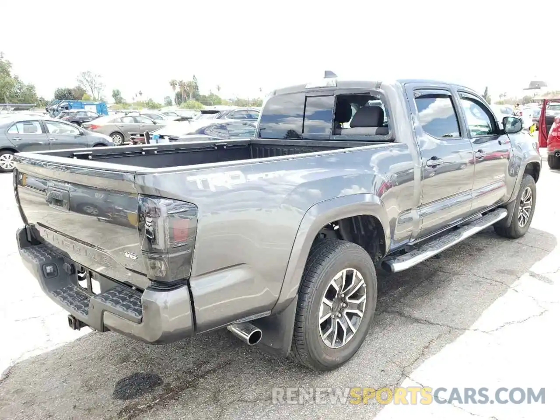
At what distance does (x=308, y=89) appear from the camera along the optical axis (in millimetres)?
4133

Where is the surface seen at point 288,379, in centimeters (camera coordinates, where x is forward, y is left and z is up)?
(286, -6, -113)

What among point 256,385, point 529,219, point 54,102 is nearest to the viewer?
point 256,385

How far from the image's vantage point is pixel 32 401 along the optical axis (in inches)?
106

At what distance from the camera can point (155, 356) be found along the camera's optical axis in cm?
315

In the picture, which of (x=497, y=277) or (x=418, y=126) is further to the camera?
(x=497, y=277)

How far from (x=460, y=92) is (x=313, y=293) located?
2.84m

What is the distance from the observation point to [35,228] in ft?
9.84

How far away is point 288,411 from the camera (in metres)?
2.54

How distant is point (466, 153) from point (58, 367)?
150 inches

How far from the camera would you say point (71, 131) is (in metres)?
12.9

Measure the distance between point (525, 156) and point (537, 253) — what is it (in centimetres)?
115

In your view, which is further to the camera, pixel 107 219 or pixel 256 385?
pixel 256 385

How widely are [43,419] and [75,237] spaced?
3.55 feet

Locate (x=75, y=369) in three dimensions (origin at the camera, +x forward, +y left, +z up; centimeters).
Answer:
(302, 143, -112)

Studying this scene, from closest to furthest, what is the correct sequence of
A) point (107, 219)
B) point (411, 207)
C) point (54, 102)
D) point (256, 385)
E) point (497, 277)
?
point (107, 219), point (256, 385), point (411, 207), point (497, 277), point (54, 102)

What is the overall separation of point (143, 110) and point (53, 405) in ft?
138

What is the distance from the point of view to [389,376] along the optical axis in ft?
9.32

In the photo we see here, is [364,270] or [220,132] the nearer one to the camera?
[364,270]

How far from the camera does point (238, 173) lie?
86.5 inches

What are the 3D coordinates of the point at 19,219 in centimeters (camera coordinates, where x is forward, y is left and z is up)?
(694, 420, -16)

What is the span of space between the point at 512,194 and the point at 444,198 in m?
1.85

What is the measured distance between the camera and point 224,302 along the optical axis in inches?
86.4
